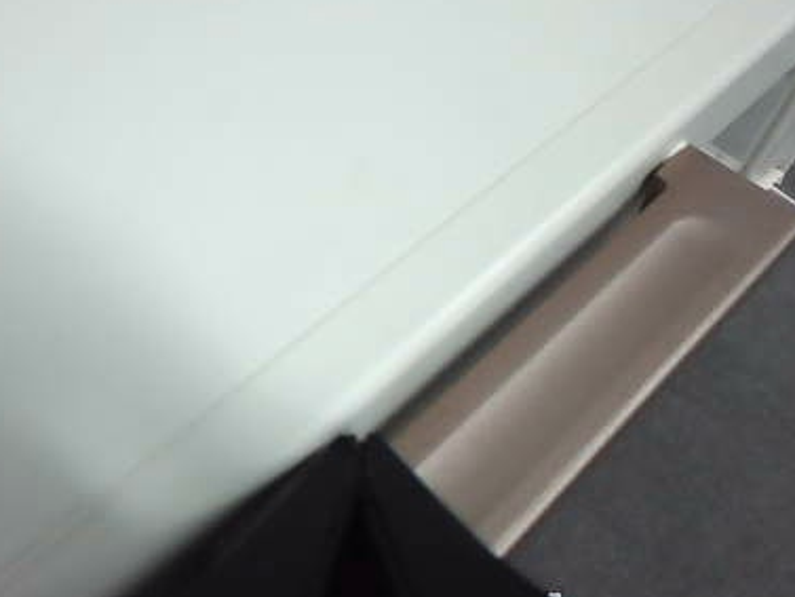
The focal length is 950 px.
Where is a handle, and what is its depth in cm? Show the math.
Location: (593, 357)
Endpoints: (556, 286), (655, 387)
Size in the image = sqrt((655 - 556)^2 + (387 - 286)^2) = 141 px
Real size ≈ 2.3 cm
Depth = focal length * real size / size in the image = 950 * 2.3 / 141 = 15.5 cm
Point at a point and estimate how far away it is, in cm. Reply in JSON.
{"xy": [359, 446], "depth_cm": 12.6}
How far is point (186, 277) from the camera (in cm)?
13.9
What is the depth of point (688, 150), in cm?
18.2
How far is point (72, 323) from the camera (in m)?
0.134
